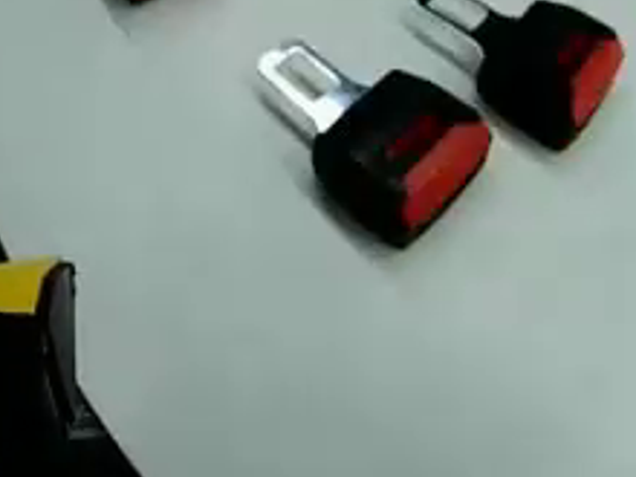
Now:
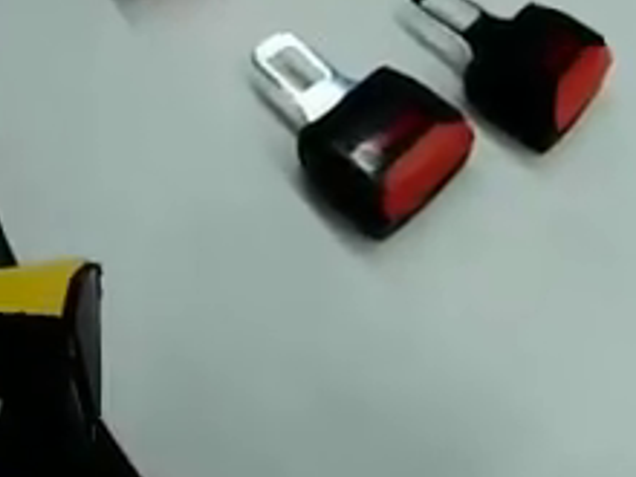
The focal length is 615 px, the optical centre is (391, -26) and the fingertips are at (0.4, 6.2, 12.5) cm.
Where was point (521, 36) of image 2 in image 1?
[531, 33]
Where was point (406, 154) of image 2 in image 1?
[424, 159]
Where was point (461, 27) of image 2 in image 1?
[469, 27]
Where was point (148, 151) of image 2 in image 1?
[155, 166]
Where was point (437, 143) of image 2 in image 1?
[455, 146]
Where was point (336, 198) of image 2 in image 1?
[353, 206]
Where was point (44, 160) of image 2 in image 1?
[46, 180]
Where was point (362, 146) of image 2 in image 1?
[379, 153]
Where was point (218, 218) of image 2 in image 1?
[229, 231]
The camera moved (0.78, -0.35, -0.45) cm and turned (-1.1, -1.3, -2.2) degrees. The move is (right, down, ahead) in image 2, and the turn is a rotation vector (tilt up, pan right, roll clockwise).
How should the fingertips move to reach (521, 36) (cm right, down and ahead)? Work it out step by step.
Match in image 1: (531, 33)
Lens distortion: small
Without the rotation = (531, 33) rotated by (1.1, 1.3, 2.2) degrees = (543, 27)
Shift in x = 543 - 521 = 22 px
Pixels from centre = 543 - 391 = 152 px
Depth = (focal length · move right - pixels from centre · move ahead) / shift = (615 · 0.78 - 152 · (-0.45)) / 22 = (479.7 - (-68.4)) / 22 = 548.1 / 22 = 24.9 cm
Right of the camera = (x - centre x) · depth / focal length = (521 - 391) · 24.9 / 615 = 5.3 cm
Down from the camera = (y - centre y) · depth / focal length = (36 - (-26)) · 24.9 / 615 = 2.5 cm
From the fingertips = (right, down, depth) - fingertips = (5.3, 2.5, 24.9) - (0.4, 6.2, 12.5) = (4.9, -3.7, 12.4) cm
Between the fingers? no
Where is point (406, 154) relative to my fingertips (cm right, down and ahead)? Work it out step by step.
Match in image 1: (424, 159)
Lens distortion: small
Without the rotation = (424, 159) rotated by (1.1, 1.3, 2.2) degrees = (431, 148)
Shift in x = 431 - 406 = 25 px
Pixels from centre = 431 - 391 = 40 px
Depth = (focal length · move right - pixels from centre · move ahead) / shift = (615 · 0.78 - 40 · (-0.45)) / 25 = (479.7 - (-18)) / 25 = 497.7 / 25 = 19.9 cm
Right of the camera ≈ 0.5 cm
Down from the camera ≈ 6.0 cm
From the fingertips = (right, down, depth) - fingertips = (0.5, 6.0, 19.9) - (0.4, 6.2, 12.5) = (0.1, -0.2, 7.4) cm
Between the fingers? no
